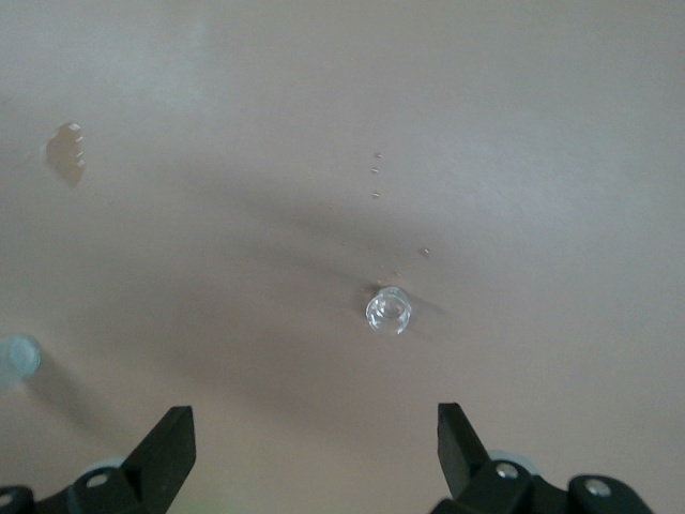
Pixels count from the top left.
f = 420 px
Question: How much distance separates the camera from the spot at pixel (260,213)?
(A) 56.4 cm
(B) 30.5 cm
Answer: (A) 56.4 cm

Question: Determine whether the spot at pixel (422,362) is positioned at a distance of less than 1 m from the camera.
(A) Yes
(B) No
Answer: (A) Yes

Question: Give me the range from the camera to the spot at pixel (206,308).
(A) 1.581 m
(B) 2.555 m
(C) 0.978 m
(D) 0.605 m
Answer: (D) 0.605 m

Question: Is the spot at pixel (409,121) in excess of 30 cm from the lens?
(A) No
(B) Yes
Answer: (B) Yes

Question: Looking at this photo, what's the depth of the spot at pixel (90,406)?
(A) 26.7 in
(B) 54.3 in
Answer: (A) 26.7 in

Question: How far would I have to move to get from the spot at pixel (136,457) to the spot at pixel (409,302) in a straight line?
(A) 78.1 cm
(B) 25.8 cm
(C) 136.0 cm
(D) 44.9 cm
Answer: (D) 44.9 cm

